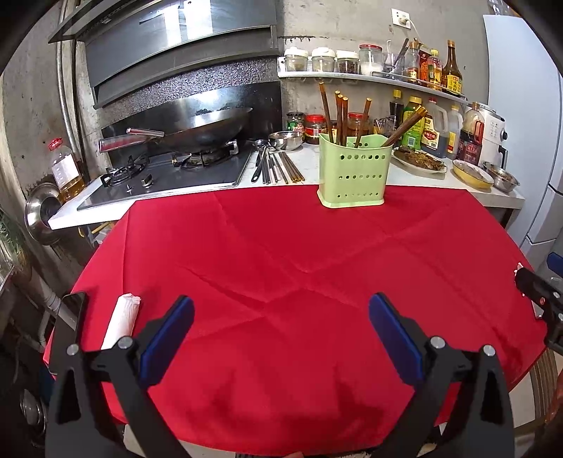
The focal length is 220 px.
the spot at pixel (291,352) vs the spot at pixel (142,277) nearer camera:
the spot at pixel (291,352)
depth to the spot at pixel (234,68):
25.3 in
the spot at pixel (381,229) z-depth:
14.4 in
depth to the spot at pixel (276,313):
10.1 in
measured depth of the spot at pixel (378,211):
16.1 in
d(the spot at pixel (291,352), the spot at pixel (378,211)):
12.8 in
